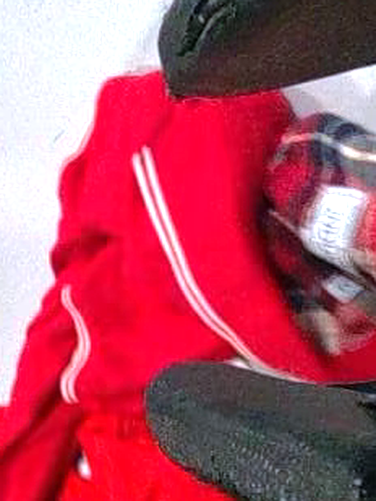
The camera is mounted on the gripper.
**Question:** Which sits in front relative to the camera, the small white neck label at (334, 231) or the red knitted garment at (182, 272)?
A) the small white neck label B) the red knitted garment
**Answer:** A

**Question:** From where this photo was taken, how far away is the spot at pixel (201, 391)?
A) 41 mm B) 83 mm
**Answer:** B

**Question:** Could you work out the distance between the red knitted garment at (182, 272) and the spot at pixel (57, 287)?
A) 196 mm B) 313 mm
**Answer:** A

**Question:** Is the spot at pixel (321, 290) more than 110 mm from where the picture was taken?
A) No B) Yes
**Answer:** B

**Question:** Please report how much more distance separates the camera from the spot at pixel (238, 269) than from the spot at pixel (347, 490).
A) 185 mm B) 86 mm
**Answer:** A

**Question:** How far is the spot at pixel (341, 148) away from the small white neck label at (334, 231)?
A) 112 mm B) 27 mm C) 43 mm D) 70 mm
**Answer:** B

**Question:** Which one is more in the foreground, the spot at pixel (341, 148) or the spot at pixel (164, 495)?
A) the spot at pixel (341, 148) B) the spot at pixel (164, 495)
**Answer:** A

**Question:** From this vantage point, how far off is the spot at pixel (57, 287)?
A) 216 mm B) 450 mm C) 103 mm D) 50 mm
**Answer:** B

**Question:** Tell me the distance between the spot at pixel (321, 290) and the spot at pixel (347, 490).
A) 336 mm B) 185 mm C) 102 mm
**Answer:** B

